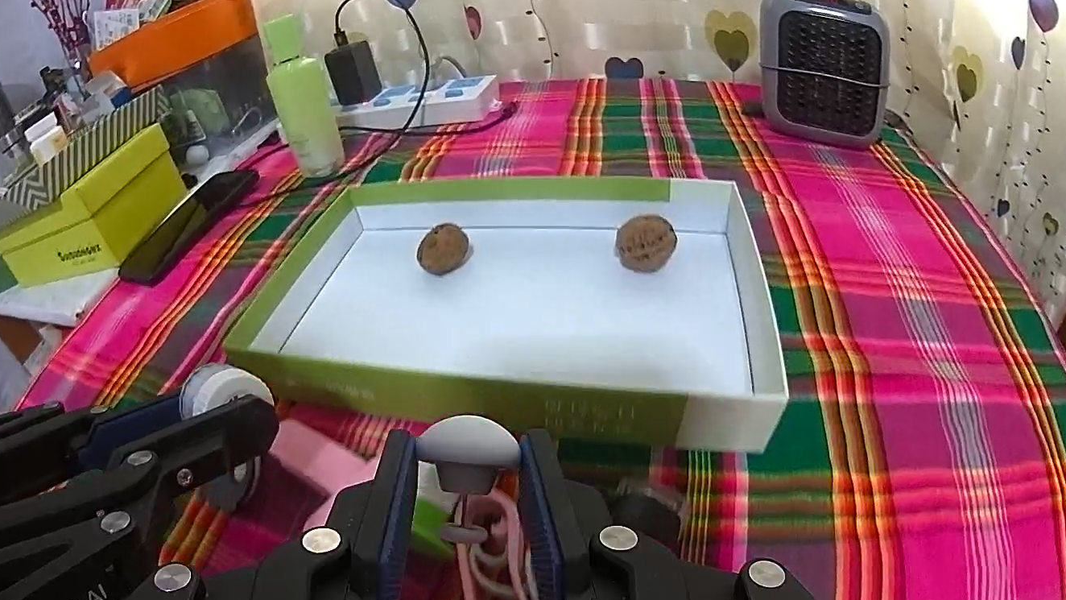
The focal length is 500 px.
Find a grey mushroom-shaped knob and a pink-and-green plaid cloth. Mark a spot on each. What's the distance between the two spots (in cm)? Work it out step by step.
Grey mushroom-shaped knob: pixel (468, 450), depth ≈ 11.2 cm
Pink-and-green plaid cloth: pixel (861, 483), depth ≈ 13.8 cm
Difference in the image plane ≈ 15.7 cm
Depth difference = 13.8 − 11.2 = 2.6 cm
Distance = √(difference in the image plane² + depth difference²) = √(15.7² + 2.6²) = 15.9 cm
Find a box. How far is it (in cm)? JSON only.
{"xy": [539, 334], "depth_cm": 23.3}
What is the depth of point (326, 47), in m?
0.59
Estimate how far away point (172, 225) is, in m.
0.41
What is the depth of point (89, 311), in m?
0.36
